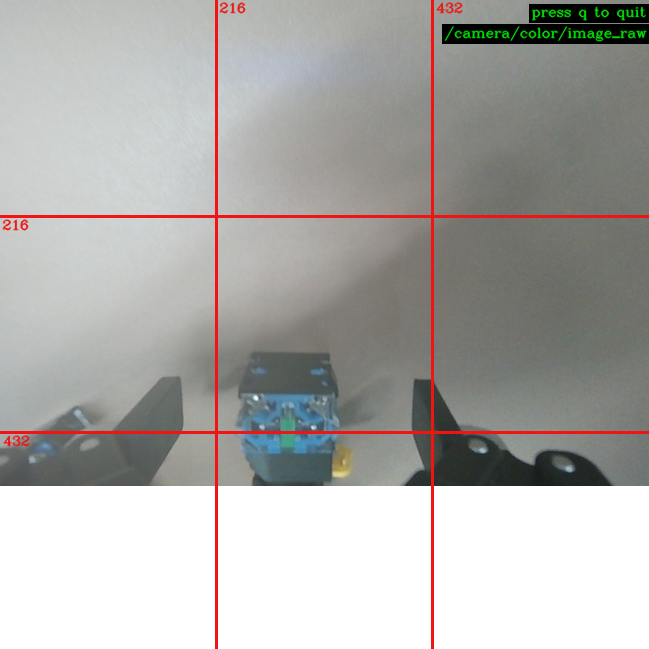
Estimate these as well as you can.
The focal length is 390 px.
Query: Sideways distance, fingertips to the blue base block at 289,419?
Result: 3 mm to the left
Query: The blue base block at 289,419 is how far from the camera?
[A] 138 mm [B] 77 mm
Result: A
